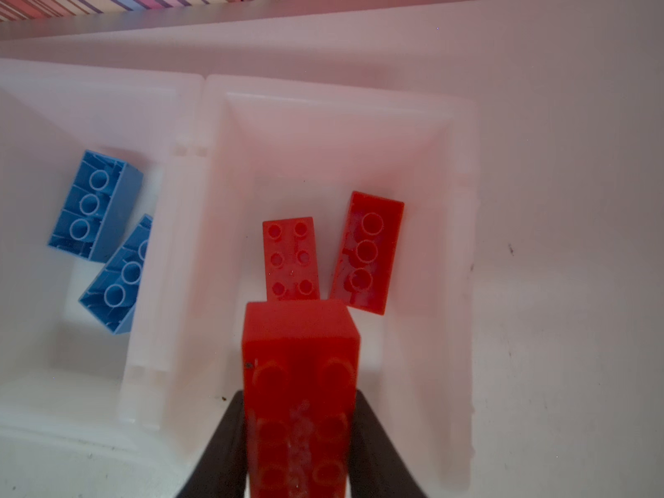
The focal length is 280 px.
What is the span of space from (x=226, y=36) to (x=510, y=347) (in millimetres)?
296

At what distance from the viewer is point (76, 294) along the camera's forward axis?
171 millimetres

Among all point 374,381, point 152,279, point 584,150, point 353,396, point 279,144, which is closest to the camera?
point 353,396

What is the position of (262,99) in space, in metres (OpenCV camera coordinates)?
(-0.032, -0.063, 0.121)

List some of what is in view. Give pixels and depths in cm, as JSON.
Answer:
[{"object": "red bin", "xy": [464, 173], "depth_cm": 12.4}, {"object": "red brick", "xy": [301, 379], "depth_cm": 7.0}]

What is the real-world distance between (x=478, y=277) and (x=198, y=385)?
18.0 centimetres

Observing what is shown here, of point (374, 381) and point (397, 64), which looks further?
point (397, 64)

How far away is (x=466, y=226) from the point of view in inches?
4.75

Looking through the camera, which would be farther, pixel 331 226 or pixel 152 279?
pixel 331 226

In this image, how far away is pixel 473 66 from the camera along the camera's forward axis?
0.735ft

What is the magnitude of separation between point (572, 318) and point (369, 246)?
137 mm

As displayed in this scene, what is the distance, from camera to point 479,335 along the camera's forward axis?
0.635 feet

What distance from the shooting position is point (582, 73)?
0.749 feet

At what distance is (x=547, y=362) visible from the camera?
0.636ft

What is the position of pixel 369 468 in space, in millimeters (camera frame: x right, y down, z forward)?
(8, 48, 67)

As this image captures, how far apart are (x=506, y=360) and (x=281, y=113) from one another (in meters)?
0.192

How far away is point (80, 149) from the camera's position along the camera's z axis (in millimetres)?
164

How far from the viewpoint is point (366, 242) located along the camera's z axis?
0.171 metres
